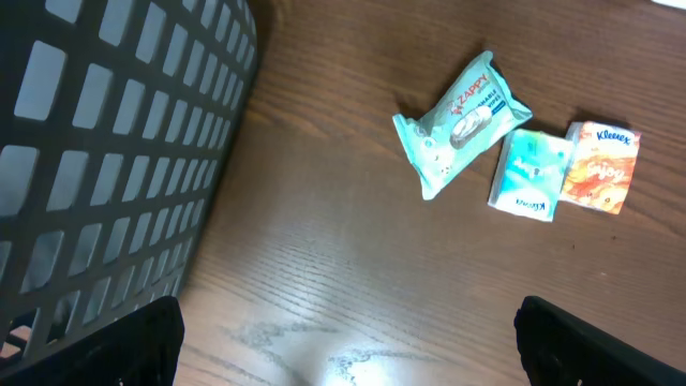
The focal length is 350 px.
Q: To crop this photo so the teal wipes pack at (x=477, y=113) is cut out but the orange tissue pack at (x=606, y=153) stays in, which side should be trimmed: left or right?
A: left
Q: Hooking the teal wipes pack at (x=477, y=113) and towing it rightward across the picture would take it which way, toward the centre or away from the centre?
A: away from the centre
